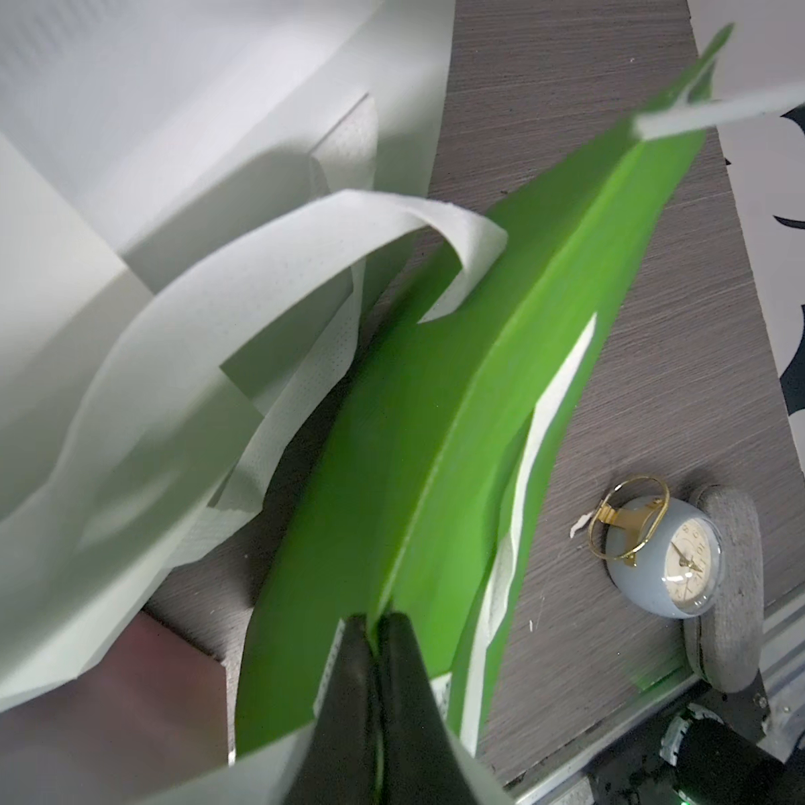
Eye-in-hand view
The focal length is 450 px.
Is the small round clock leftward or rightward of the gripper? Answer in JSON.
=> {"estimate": "right"}
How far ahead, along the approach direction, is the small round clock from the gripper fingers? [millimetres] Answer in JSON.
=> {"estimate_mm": 191}
